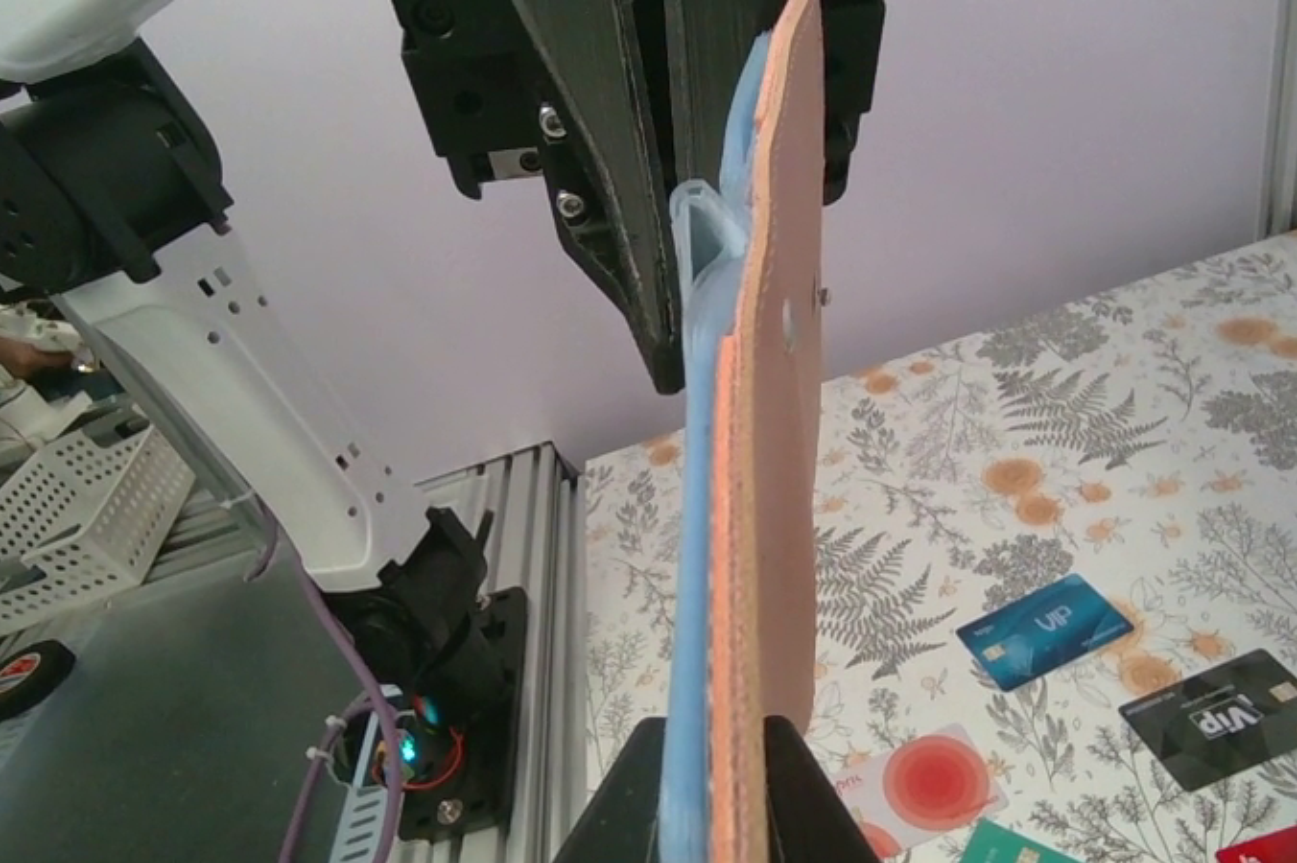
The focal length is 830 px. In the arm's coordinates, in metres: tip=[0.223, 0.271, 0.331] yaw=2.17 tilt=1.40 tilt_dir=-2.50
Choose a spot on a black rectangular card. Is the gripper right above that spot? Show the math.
Black rectangular card: at (1240, 714)
Where the gripper would land: below the picture
Offset right in the picture ≈ 0.180 m
Offset up in the picture ≈ 0.210 m
Picture right, in the arm's axes = (cos(yaw), sin(yaw)) = (cos(2.17), sin(2.17)) = (-0.564, 0.826)
Picture up, in the arm's axes = (-sin(yaw), cos(yaw)) = (-0.826, -0.564)
Move = offset right × picture right + offset up × picture up = 0.180 × (-0.564, 0.826) + 0.210 × (-0.826, -0.564) = (-0.275, 0.030) m
Goal = tip + move = (0.223, 0.271) + (-0.275, 0.030) = (-0.052, 0.301) m
Length of the move = √((-0.275)² + 0.030²) = 0.277 m
Lined up (within 0.02 m)? 0.277 ≥ 0.02, so no
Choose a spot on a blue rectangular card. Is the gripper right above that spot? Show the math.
Blue rectangular card: at (1054, 624)
Where the gripper would land: below the picture
Offset right in the picture ≈ 0.113 m
Offset up in the picture ≈ 0.287 m
Picture right, in the arm's axes = (cos(yaw), sin(yaw)) = (cos(2.17), sin(2.17)) = (-0.564, 0.826)
Picture up, in the arm's axes = (-sin(yaw), cos(yaw)) = (-0.826, -0.564)
Move = offset right × picture right + offset up × picture up = 0.113 × (-0.564, 0.826) + 0.287 × (-0.826, -0.564) = (-0.301, -0.069) m
Goal = tip + move = (0.223, 0.271) + (-0.301, -0.069) = (-0.078, 0.202) m
Length of the move = √((-0.301)² + (-0.069)²) = 0.309 m
Lined up (within 0.02 m)? 0.309 ≥ 0.02, so no
